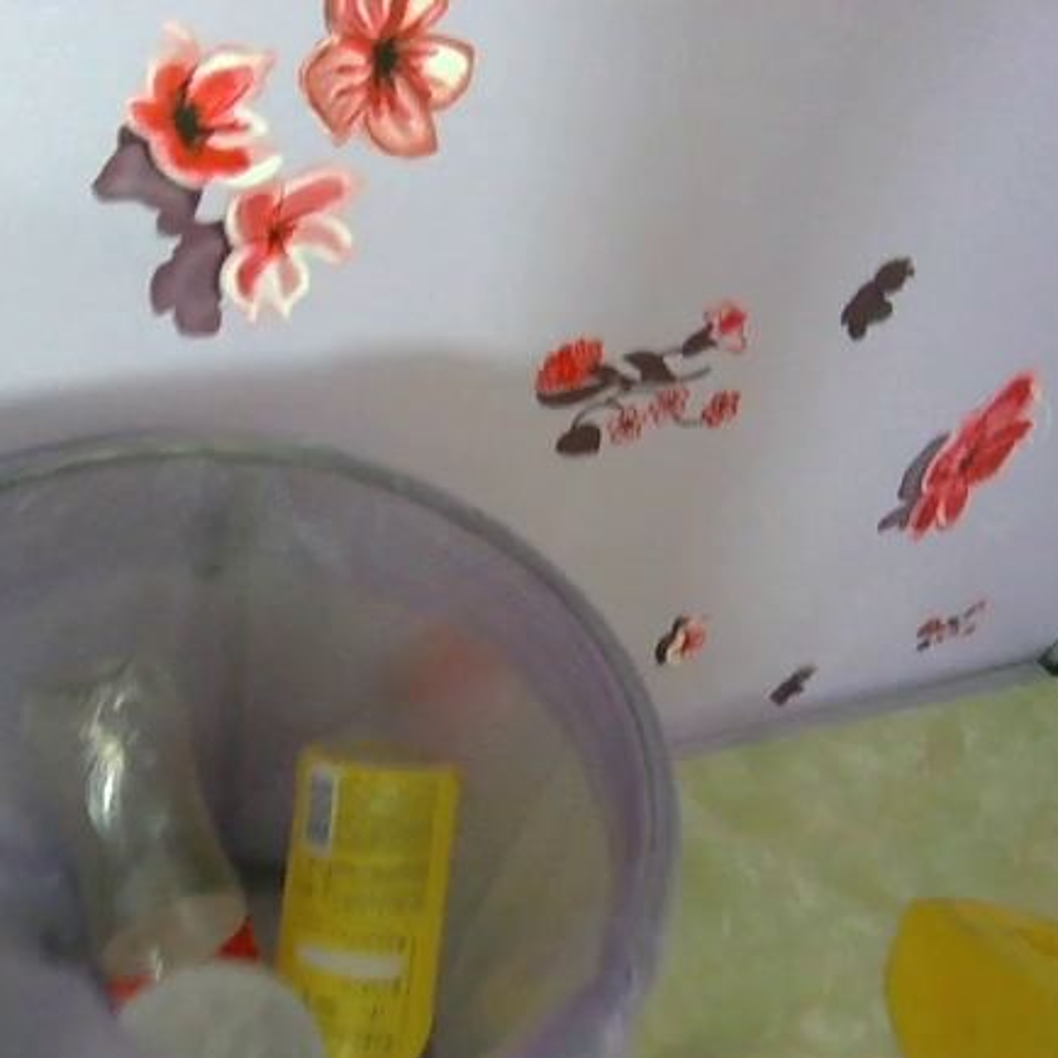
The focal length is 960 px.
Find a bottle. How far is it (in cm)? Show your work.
Pixel: (108, 732)
Opposite edges: (69, 850), (204, 807)
Size in pixels = √((204 − 69)² + (850 − 807)²) = 142 px
Real size ≈ 5.4 cm
Depth = focal length × real size / size in pixels = 960 × 5.4 / 142 = 36.5 cm
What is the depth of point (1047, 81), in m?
0.41
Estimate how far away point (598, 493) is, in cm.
48.1
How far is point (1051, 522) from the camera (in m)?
0.66
